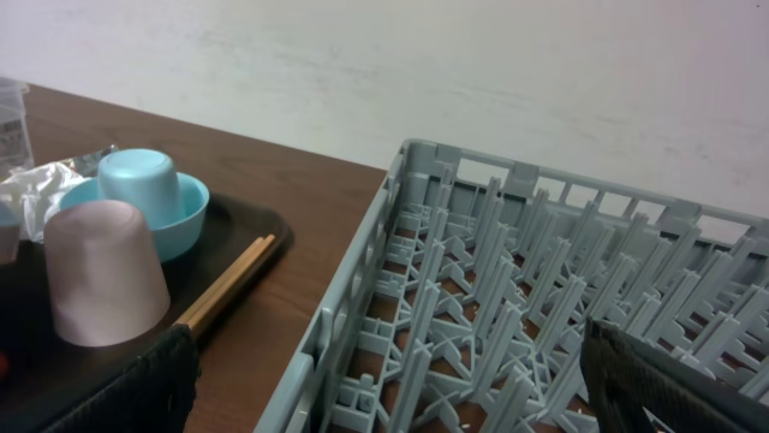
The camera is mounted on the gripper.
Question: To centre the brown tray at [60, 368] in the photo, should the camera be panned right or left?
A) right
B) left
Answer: B)

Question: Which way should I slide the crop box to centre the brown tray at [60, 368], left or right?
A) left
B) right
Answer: A)

